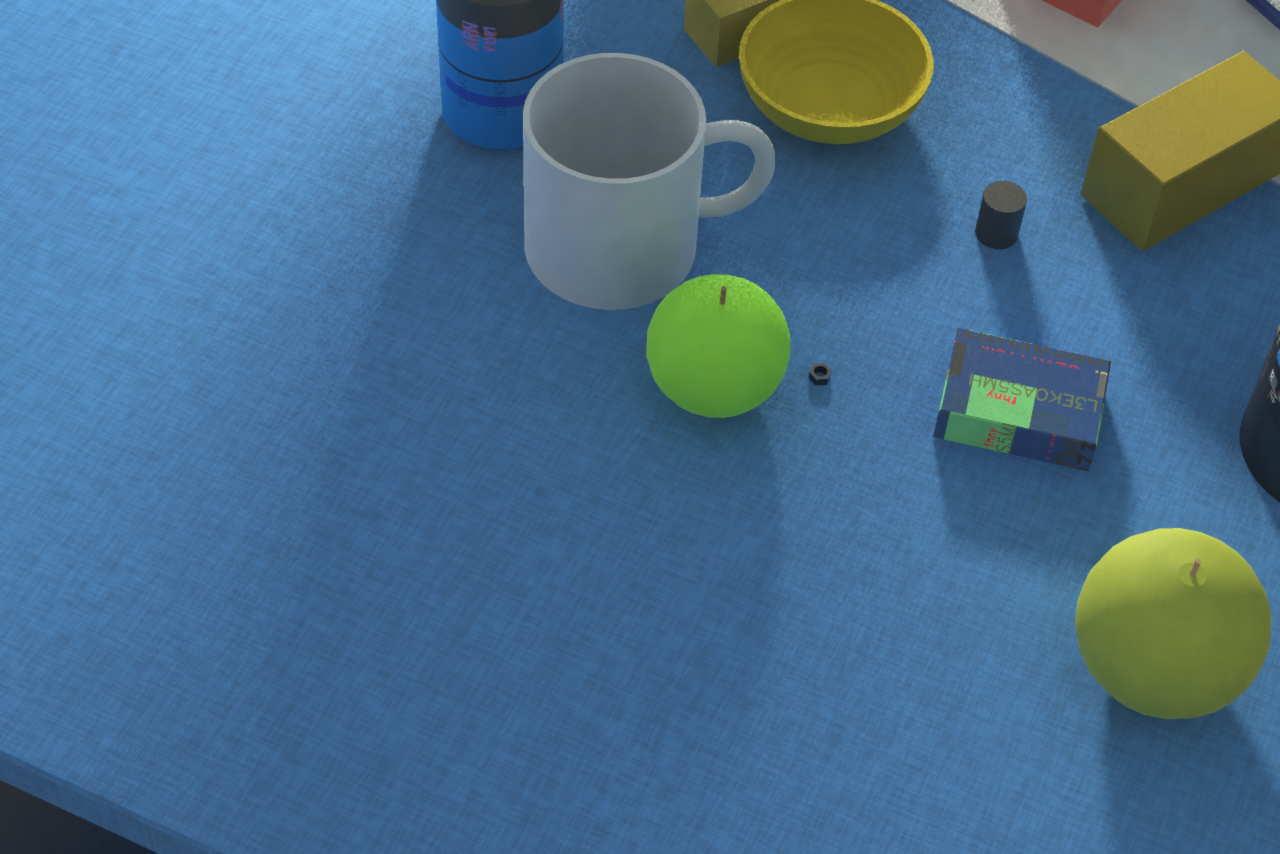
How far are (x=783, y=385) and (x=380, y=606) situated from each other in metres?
0.22

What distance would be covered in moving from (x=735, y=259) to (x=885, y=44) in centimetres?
16.2

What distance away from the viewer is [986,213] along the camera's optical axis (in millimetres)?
1127

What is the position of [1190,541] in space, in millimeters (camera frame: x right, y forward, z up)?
(230, 950, -48)

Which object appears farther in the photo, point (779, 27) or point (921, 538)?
point (779, 27)

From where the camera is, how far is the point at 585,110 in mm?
1113

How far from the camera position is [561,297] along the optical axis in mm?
1112

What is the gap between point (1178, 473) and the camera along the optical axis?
1.06 metres

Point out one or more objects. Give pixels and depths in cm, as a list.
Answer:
- nut [820, 369]: 108.8 cm
- mug [627, 218]: 105.8 cm

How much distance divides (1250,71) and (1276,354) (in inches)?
7.89

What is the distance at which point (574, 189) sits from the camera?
3.435 ft

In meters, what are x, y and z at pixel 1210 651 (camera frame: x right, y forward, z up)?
(0.232, 0.927, -0.091)

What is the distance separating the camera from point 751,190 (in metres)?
1.11

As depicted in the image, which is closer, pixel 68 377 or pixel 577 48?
pixel 68 377

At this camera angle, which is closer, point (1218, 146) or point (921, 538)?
point (921, 538)

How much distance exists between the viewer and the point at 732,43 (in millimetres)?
1206

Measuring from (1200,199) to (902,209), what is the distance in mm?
148

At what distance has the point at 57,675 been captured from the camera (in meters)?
0.97
